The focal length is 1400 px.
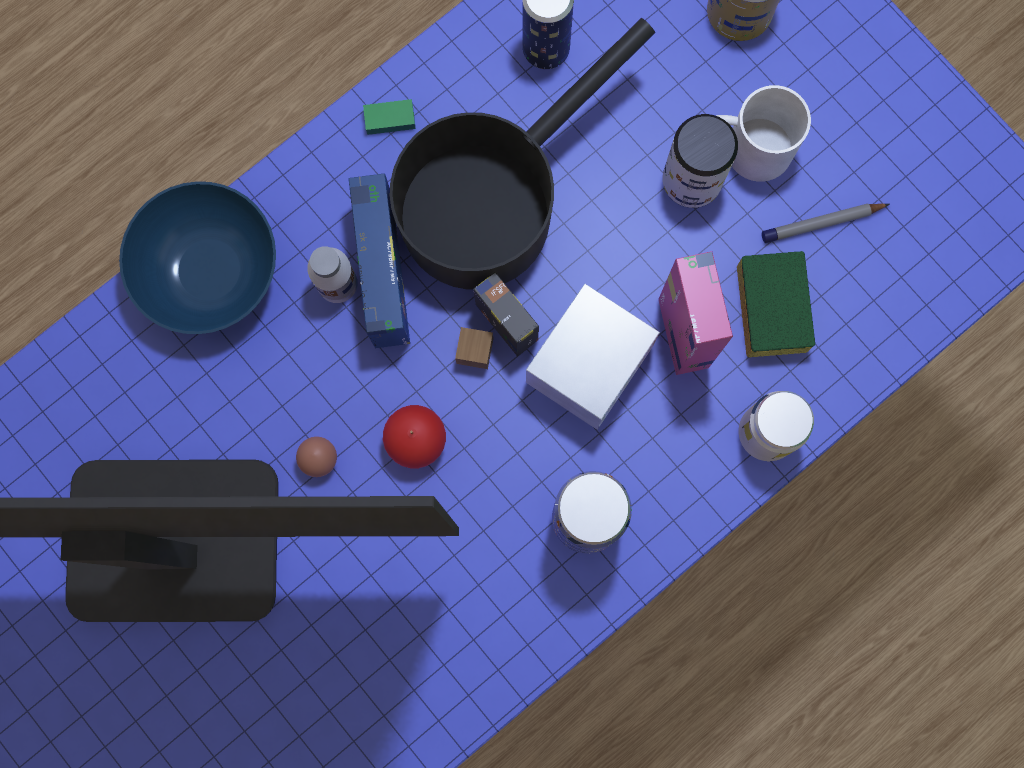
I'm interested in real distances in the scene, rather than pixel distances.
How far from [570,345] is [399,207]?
0.246 metres

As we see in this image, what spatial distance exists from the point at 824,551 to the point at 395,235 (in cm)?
119.9

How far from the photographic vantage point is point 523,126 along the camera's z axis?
1557 mm

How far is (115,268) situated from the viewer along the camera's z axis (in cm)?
249.0

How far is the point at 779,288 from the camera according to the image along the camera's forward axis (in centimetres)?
148.5

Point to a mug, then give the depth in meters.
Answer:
(769, 129), 1.550 meters

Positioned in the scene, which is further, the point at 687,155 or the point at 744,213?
the point at 744,213

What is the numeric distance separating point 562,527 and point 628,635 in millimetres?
1079

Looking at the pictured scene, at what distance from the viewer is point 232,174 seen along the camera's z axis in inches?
99.04

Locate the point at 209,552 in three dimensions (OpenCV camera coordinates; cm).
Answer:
(-31.8, 17.7, 147.6)

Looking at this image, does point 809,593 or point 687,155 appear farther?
point 809,593

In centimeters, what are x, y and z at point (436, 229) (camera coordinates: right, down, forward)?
(-8.3, -16.9, 153.5)

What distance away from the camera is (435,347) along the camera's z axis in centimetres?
151.8

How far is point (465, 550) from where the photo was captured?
4.867 feet

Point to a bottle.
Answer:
(332, 274)

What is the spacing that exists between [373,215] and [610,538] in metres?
0.417

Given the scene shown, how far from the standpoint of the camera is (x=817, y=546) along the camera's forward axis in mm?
2402

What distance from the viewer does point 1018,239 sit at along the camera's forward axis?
153.2cm

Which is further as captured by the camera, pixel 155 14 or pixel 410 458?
pixel 155 14
